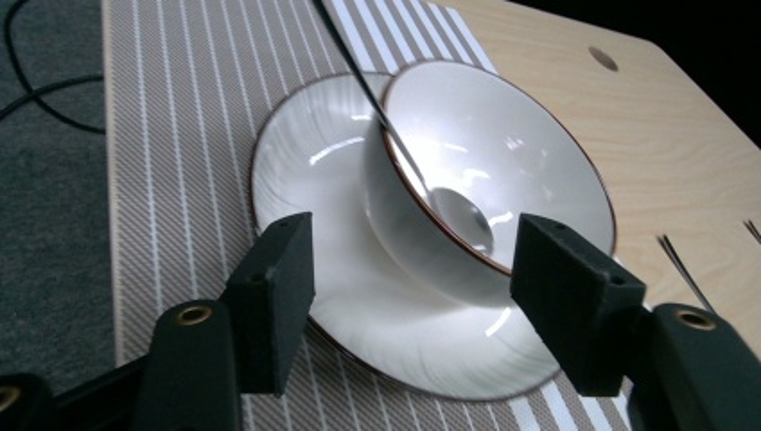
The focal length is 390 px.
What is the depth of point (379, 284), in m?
0.183
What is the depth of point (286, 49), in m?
0.262
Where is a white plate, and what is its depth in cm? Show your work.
Position in the image: (465, 352)
Edges: (273, 117), (477, 400)
Size in pixels = √((477 - 273)² + (400 - 117)²) = 349 px
True size ≈ 14.6 cm
Depth = focal length × true size / size in pixels = 390 × 14.6 / 349 = 16.3 cm
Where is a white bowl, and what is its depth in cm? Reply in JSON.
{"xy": [492, 148], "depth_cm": 19.9}
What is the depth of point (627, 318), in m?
0.070
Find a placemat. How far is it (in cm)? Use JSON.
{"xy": [210, 60], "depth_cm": 22.9}
